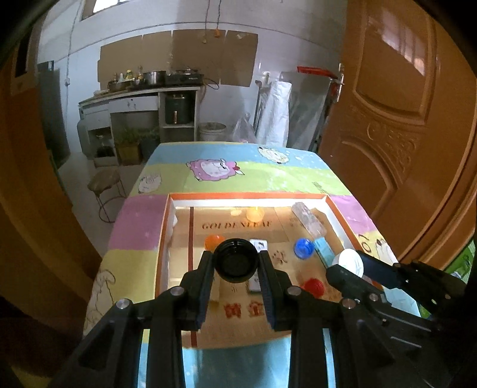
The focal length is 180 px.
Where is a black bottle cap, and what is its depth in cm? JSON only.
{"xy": [236, 260], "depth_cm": 12.0}
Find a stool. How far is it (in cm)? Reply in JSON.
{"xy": [106, 182], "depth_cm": 94.5}
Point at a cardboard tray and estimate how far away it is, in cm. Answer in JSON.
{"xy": [247, 195], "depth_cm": 31.1}
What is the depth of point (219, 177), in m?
0.399
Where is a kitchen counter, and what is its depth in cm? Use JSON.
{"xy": [143, 95], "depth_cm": 117.0}
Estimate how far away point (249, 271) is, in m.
0.118
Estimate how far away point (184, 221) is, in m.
0.287
